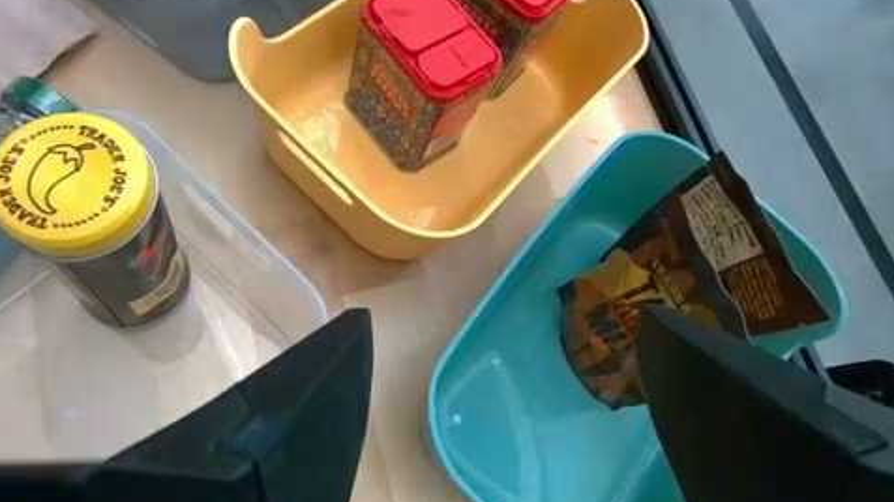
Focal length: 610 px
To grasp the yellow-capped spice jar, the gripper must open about 4.4 cm.
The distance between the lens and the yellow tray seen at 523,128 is 38.4 cm.
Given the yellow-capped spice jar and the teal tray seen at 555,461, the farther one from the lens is the teal tray.
